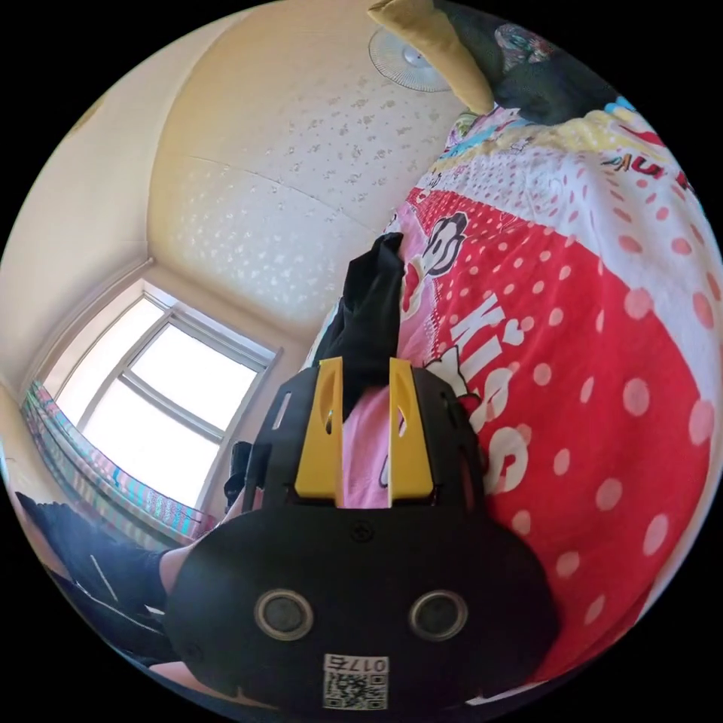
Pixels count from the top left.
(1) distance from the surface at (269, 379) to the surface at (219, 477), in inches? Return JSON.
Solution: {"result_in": 39.2}
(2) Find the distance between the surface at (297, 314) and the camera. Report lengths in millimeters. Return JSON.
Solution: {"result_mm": 2121}
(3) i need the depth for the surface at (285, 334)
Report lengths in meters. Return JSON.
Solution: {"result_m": 2.258}
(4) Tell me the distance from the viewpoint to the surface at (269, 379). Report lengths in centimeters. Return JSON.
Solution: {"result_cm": 192.6}
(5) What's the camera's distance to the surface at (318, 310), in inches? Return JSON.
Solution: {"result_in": 81.0}
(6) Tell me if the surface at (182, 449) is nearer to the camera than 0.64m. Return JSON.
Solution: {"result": false}
